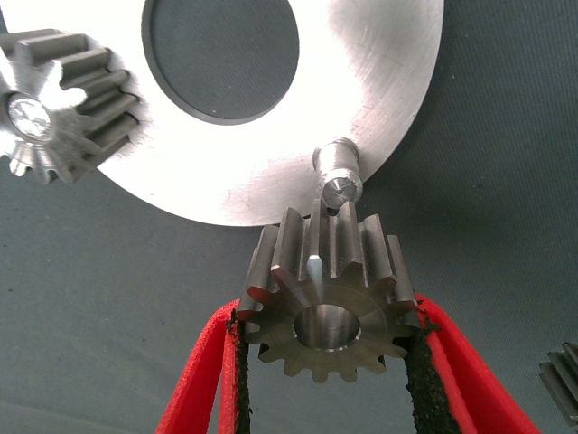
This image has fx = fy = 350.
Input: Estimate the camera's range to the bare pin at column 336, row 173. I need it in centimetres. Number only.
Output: 10.6
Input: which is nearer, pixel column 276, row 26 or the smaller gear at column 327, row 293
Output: smaller gear at column 327, row 293
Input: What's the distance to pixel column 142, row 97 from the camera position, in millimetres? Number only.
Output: 117
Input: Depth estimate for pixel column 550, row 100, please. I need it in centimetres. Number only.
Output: 12.0
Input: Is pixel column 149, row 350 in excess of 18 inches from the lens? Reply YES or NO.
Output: NO
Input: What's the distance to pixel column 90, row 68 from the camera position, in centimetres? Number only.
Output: 10.1
